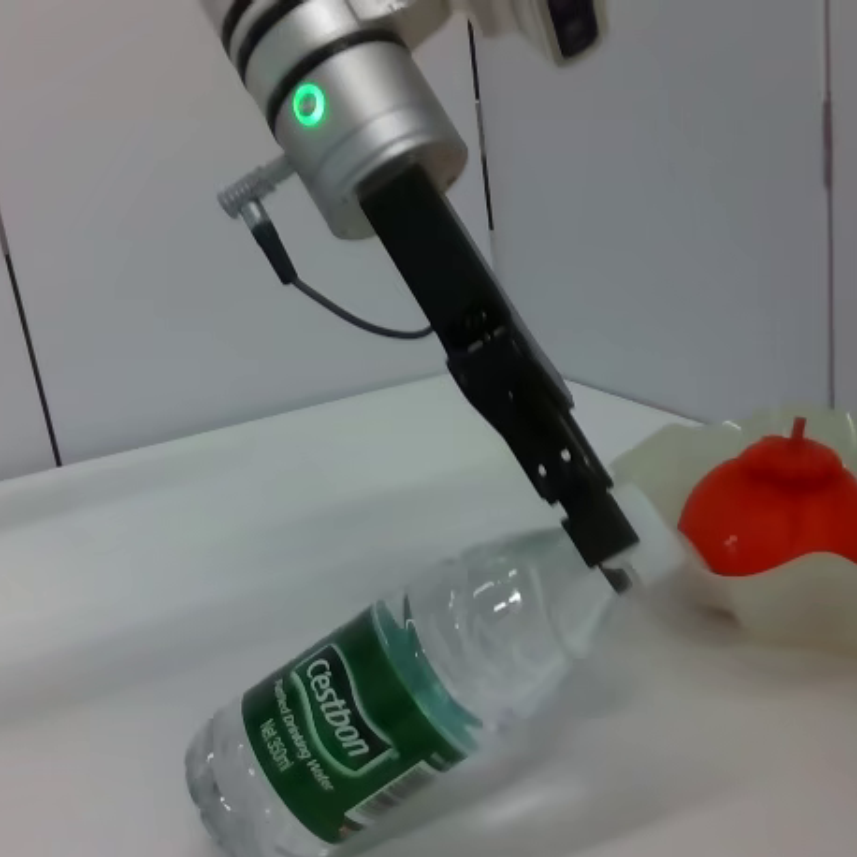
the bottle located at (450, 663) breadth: 2.2 inches.
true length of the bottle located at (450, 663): 7.4 inches.
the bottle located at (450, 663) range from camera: 14.2 inches.
